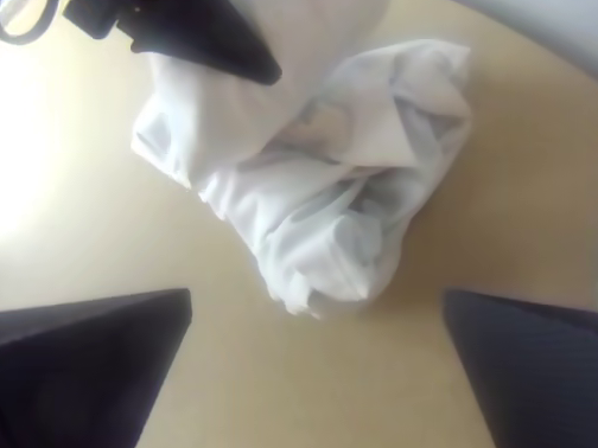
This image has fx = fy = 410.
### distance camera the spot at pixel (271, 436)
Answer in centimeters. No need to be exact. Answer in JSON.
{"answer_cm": 31}

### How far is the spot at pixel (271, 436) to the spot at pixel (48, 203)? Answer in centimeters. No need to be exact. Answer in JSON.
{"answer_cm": 34}

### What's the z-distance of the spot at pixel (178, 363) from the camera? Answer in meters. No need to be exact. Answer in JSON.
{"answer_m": 0.33}

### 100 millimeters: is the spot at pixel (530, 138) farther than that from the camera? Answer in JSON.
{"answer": true}

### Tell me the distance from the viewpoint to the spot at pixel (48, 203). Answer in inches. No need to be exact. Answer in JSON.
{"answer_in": 16}

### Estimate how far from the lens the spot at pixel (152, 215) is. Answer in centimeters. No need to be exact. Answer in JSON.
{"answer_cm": 37}

